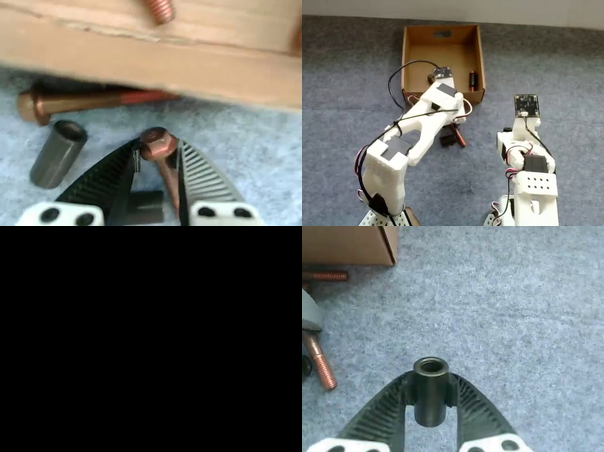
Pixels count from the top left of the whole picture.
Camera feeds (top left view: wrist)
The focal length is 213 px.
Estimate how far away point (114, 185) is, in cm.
9.0
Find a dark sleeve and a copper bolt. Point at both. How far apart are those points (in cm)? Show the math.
Dark sleeve: at (59, 152), depth ≈ 11.3 cm
Copper bolt: at (160, 156), depth ≈ 10.7 cm
Gap in the image plane ≈ 5.3 cm
Depth gap = 11.3 − 10.7 = 0.6 cm
Straight-line distance = √(gap in the image plane² + depth gap²) = √(5.3² + 0.6²) = 5.3 cm
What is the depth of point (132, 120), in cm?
12.0
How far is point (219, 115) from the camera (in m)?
0.117
